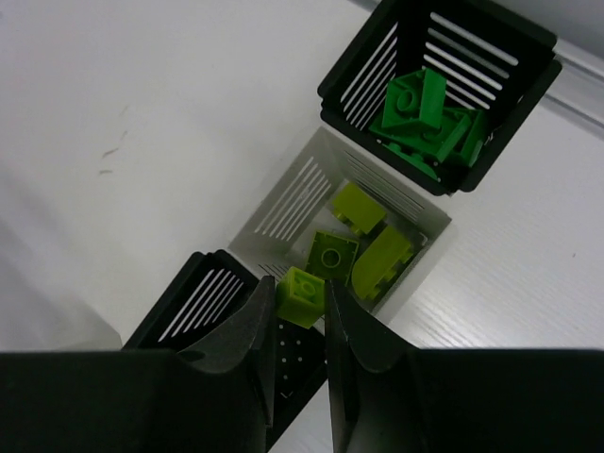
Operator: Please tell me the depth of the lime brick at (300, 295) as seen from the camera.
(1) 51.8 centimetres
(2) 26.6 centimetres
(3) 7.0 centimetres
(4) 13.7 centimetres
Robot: 4
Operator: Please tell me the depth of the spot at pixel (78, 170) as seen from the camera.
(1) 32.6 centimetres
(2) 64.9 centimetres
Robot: 1
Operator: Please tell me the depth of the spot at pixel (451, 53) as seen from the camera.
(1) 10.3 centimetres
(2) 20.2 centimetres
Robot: 2
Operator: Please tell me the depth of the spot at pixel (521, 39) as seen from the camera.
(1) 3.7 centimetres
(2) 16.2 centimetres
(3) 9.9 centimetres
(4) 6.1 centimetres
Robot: 2
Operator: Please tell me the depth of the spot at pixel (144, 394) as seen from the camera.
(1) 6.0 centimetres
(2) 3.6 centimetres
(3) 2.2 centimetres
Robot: 2
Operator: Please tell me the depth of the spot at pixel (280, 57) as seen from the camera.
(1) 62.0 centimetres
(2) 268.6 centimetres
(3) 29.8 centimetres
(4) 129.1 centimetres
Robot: 3
